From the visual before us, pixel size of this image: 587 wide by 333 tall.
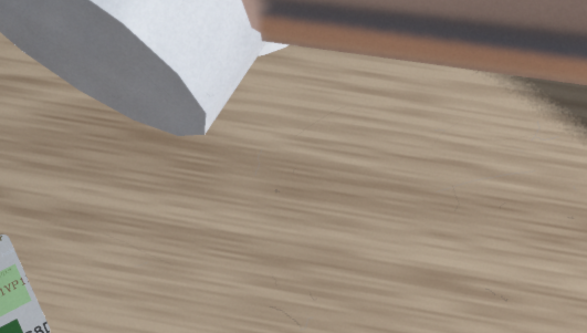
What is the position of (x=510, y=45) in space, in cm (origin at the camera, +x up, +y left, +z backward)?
(2.1, -3.8, -23.2)

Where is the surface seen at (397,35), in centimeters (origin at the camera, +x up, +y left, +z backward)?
(2.4, -1.9, -24.1)

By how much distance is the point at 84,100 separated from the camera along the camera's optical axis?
0.630 m

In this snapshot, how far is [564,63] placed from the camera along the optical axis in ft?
0.760

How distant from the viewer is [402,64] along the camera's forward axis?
618 mm

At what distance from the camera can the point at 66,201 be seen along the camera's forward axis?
24.09 inches

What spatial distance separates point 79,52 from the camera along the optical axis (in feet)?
0.867

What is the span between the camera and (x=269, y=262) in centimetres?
59.0

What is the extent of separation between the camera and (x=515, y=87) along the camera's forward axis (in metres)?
0.607

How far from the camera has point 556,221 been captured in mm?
581

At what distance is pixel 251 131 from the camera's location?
0.614 m

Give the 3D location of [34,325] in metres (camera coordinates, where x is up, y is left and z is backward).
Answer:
(-0.070, 0.114, -0.591)
